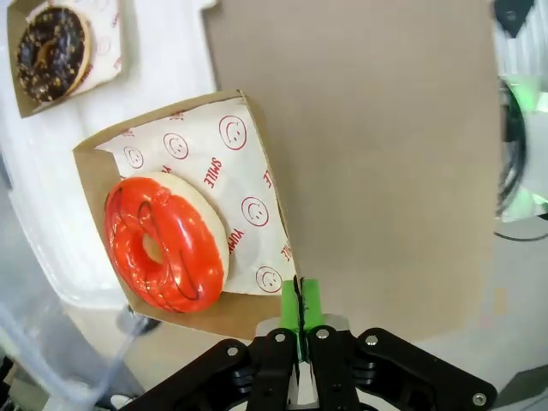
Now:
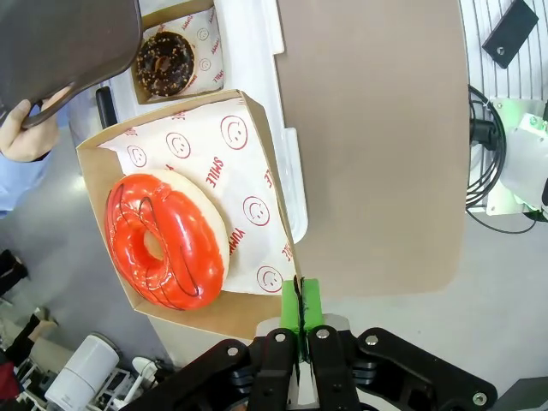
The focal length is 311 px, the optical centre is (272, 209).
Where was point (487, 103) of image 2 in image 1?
[500, 81]
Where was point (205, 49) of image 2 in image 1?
[104, 23]
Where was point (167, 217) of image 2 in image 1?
moved
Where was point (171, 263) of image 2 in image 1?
moved
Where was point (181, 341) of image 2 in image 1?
[157, 376]
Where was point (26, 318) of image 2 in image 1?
[1, 359]
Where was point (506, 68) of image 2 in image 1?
[516, 36]
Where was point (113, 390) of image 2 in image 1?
out of view
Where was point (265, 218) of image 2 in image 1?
moved
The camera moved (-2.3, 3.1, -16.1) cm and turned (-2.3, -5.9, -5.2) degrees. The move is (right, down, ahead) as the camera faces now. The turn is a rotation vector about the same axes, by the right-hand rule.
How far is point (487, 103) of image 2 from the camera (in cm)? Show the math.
Same point in image 1: (500, 81)
Lens distortion: too large to triangulate
Depth by eye ≈ 43.9 cm
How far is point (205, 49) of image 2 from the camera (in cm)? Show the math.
Same point in image 1: (104, 23)
Lens distortion: too large to triangulate
Depth by eye ≈ 38.2 cm
